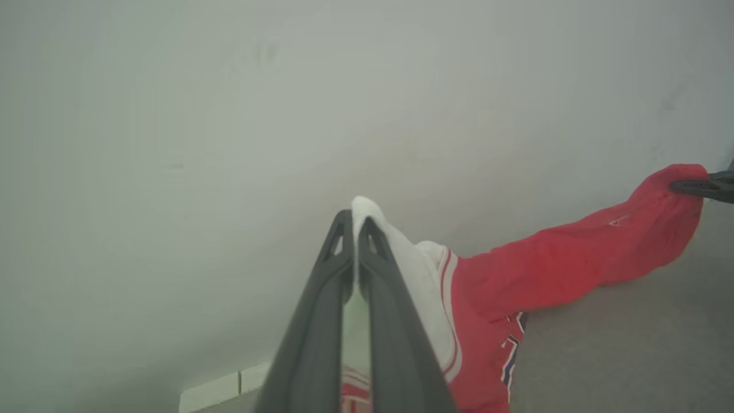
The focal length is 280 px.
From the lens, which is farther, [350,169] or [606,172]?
[606,172]

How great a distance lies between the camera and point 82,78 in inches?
9.51

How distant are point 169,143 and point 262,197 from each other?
0.111 meters

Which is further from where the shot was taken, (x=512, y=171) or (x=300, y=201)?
(x=512, y=171)

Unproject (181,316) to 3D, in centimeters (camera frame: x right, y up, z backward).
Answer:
(-26.3, -17.1, -38.8)

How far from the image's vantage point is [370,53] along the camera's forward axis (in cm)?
29.7

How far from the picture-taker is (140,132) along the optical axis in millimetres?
275

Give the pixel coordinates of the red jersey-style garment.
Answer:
[562, 258]

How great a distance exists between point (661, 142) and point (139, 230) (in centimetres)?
84.6

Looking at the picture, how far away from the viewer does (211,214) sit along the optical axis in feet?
1.095

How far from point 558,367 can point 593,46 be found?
40.0 cm

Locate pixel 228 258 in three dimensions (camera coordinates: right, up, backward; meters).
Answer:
(-0.183, -0.082, -0.368)

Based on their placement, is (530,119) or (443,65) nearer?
(443,65)

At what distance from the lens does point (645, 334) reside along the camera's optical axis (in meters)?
0.249

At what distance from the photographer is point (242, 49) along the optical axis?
266 mm

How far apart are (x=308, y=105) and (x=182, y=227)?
0.693 feet

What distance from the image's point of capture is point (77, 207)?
0.291 meters

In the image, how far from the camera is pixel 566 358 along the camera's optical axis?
0.239 metres
